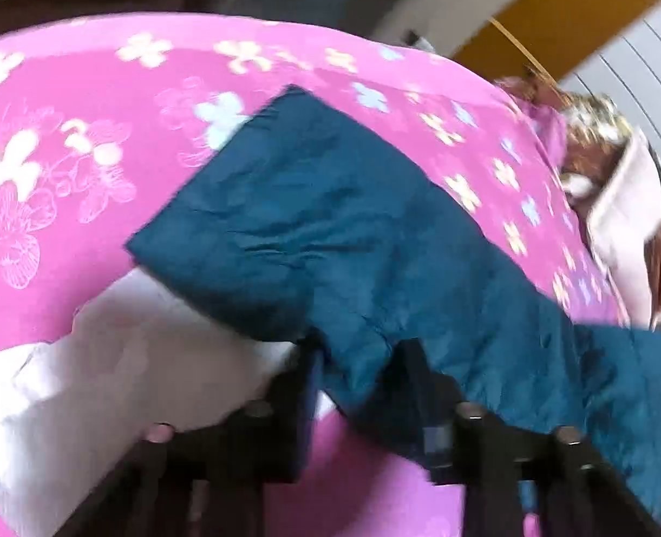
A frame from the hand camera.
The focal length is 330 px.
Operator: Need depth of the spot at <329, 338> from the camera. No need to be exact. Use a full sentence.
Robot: The distance between the camera and the spot at <329, 338> comes out to 0.12 meters.
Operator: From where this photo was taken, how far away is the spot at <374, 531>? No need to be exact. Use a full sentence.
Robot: Measured from the camera, the spot at <374, 531> is 0.11 meters away.
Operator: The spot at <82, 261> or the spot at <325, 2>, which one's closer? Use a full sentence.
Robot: Of the spot at <325, 2> and the spot at <82, 261>, the shallower in depth is the spot at <82, 261>.
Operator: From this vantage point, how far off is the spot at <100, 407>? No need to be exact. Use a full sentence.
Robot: The camera is separated from the spot at <100, 407> by 0.08 meters.
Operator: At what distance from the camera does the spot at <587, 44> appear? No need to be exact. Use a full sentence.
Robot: Along the camera's viewing axis, the spot at <587, 44> is 0.63 meters out.
